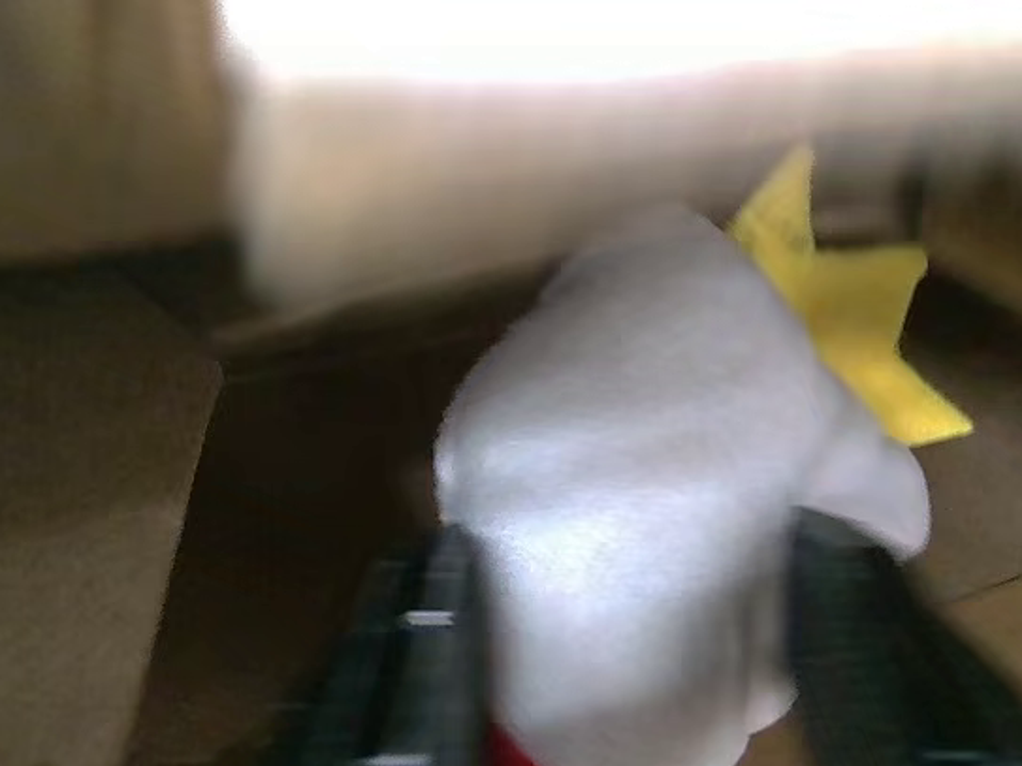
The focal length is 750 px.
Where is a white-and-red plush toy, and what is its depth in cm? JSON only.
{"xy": [637, 567], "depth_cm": 8.7}
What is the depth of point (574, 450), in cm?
9.2
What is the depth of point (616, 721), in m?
0.088
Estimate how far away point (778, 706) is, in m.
0.095
